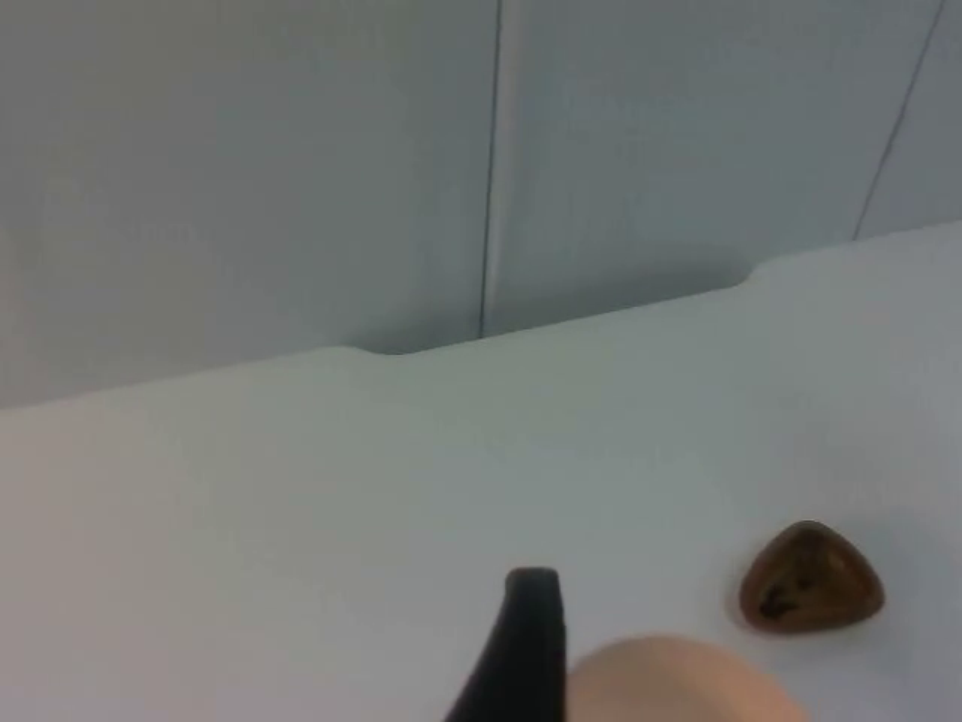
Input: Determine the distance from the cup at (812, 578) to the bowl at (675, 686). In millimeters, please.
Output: Best guess: 146 mm.
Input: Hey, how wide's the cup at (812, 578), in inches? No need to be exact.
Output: Around 3 in across.
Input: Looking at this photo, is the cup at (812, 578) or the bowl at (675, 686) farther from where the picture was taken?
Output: The cup lies farther out.
